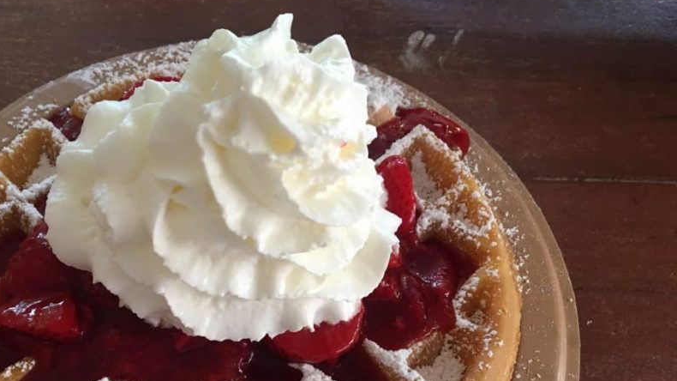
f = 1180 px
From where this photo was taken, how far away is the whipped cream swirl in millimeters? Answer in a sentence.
The camera sees the whipped cream swirl at a depth of 355 mm.
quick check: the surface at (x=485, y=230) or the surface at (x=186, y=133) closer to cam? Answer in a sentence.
Looking at the surface at (x=485, y=230) and the surface at (x=186, y=133), the camera sits closer to the surface at (x=186, y=133).
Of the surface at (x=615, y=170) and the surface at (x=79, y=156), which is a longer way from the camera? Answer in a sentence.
Looking at the surface at (x=615, y=170) and the surface at (x=79, y=156), the one further back is the surface at (x=615, y=170).
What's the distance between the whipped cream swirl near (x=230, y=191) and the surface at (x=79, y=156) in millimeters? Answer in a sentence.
The direct distance between the whipped cream swirl near (x=230, y=191) and the surface at (x=79, y=156) works out to 60 mm.
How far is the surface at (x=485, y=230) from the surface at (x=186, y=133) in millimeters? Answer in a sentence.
Measured in 3D, the distance from the surface at (x=485, y=230) to the surface at (x=186, y=133) is 118 mm.
